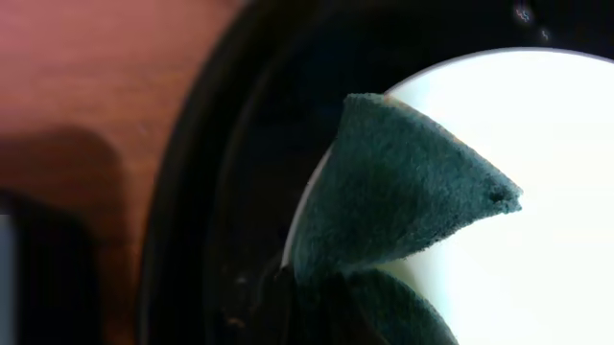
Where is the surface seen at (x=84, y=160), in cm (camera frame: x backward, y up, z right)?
(-12.9, 0.5, -9.4)

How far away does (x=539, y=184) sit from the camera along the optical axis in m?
0.133

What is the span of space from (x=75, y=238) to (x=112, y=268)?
19mm

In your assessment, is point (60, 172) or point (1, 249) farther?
point (60, 172)

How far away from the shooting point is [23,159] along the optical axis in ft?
0.422

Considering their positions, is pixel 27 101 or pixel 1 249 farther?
pixel 27 101

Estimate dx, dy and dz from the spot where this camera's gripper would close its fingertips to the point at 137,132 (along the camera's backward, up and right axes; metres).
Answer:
(-0.037, 0.051, -0.072)

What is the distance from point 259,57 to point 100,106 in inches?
2.86

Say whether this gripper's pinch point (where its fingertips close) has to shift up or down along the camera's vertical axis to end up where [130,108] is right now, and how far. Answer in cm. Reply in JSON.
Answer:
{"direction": "up", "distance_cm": 6.2}

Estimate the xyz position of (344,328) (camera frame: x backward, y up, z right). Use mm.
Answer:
(-59, -30, 7)

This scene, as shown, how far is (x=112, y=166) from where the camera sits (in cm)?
12.9

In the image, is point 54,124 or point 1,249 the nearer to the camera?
point 1,249

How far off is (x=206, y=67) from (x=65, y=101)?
0.207 ft

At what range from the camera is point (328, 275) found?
8.4 centimetres

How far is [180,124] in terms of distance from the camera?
0.132 m

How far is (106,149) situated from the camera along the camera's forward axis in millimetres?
130

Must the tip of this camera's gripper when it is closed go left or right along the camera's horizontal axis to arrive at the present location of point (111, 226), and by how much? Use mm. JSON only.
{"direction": "left", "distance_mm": 78}

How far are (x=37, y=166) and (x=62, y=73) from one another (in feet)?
0.139

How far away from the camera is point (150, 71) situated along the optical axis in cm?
13.8

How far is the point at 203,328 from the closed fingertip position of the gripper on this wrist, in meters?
0.055

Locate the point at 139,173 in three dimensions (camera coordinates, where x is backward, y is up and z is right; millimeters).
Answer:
(-128, 0, -70)

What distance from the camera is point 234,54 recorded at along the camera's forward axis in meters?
0.135

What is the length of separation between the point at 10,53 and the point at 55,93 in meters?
0.029

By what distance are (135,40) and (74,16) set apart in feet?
0.103

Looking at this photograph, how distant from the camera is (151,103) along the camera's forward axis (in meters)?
0.135
